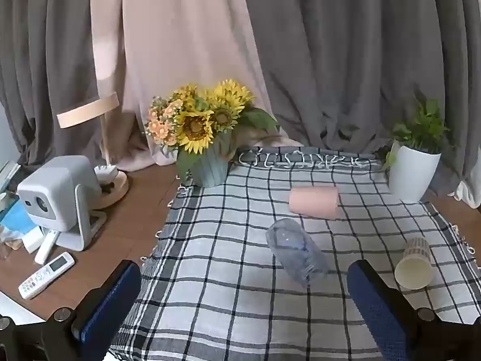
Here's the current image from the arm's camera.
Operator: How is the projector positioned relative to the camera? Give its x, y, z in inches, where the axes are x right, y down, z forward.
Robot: [-14.5, 0.4, 15.8]
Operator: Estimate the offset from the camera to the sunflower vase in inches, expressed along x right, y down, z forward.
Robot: [-3.0, -4.6, 19.9]
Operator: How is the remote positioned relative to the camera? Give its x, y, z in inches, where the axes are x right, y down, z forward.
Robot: [-16.7, 7.1, 15.3]
